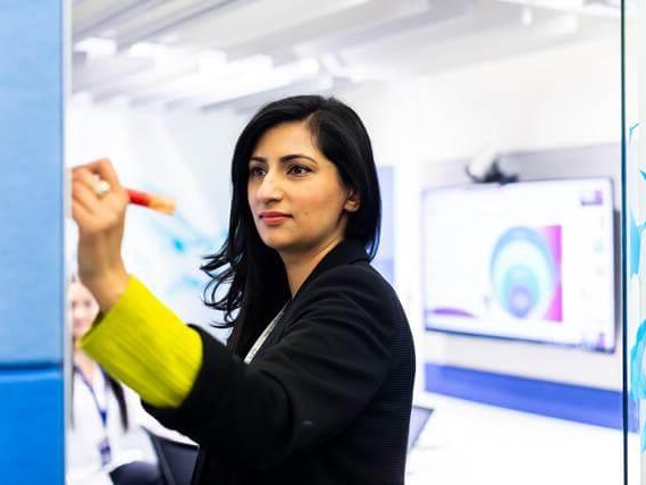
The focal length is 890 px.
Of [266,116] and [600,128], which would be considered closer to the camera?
[266,116]

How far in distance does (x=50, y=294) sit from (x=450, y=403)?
462 cm

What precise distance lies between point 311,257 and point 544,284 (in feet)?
12.1

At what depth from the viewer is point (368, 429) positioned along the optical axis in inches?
40.4

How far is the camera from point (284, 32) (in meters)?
4.17

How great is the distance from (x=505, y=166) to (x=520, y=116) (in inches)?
11.1

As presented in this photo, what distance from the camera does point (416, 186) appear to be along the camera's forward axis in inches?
218

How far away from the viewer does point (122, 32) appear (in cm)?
377

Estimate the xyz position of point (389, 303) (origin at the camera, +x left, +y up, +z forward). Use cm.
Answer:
(-8, -7, 101)

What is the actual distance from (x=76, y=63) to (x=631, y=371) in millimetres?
3453

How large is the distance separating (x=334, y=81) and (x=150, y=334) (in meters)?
4.58

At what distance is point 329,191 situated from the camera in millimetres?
1125

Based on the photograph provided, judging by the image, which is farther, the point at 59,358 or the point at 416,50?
the point at 416,50

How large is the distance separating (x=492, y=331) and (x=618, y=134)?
129 centimetres

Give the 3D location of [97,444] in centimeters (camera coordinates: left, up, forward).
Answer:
(95, -85, 372)

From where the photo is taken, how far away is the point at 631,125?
162 centimetres

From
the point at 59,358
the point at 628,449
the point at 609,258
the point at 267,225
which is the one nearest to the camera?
the point at 59,358

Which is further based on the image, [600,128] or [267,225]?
[600,128]

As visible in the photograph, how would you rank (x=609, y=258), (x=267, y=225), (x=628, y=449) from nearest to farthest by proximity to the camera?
(x=267, y=225) → (x=628, y=449) → (x=609, y=258)

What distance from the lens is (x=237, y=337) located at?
1299 millimetres

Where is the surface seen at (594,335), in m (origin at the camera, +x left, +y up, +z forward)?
(-1.33, -0.46, 4.39)

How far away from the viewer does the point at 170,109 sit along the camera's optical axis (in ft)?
18.0

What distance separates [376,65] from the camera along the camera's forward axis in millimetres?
5071
